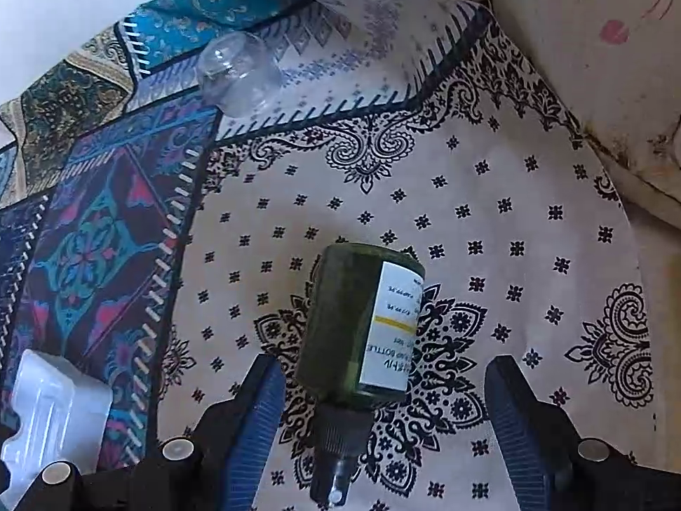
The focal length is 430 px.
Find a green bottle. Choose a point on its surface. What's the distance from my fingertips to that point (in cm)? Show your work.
Where the fingertips would meet: pixel (385, 378), depth ≈ 12.9 cm
Green bottle: pixel (356, 354), depth ≈ 13.5 cm
Forward = object depth - fingertip depth = 13.5 - 12.9 = 0.6 cm
Right of the fingertips ≈ -0.9 cm
Down from the fingertips ≈ -0.7 cm
Total distance = √(forward² + right² + down²) = √(0.6² + (-0.9)² + (-0.7)²) = 1.3 cm
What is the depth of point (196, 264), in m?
0.217
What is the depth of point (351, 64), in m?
0.246
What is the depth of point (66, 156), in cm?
32.5
